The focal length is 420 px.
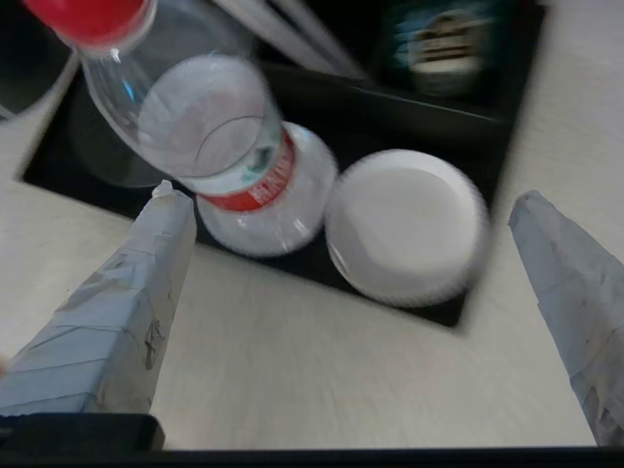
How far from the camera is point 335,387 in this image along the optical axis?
0.806 ft

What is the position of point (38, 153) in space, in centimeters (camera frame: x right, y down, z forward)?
(-20.8, -6.2, 32.0)

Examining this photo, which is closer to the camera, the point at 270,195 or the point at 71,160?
the point at 270,195

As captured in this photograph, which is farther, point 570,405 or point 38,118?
point 38,118

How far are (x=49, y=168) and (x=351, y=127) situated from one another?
0.23m

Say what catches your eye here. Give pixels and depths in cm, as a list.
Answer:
- tray (313, 270): 26.2 cm
- empty saucer (405, 223): 24.6 cm
- bottle (214, 129): 16.9 cm

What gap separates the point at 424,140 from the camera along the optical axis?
0.26 m

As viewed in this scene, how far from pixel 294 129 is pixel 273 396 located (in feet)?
0.55

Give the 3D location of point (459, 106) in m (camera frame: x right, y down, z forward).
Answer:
(0.082, -0.070, 0.228)

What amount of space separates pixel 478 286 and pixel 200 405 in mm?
184

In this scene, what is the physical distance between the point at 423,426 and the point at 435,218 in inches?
4.67

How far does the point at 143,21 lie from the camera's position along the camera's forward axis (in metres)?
0.13

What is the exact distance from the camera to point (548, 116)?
0.27 m

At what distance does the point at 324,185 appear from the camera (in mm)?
260

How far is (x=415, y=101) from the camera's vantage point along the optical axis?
0.767ft

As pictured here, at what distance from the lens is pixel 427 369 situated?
0.785 feet

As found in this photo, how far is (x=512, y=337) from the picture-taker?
236mm
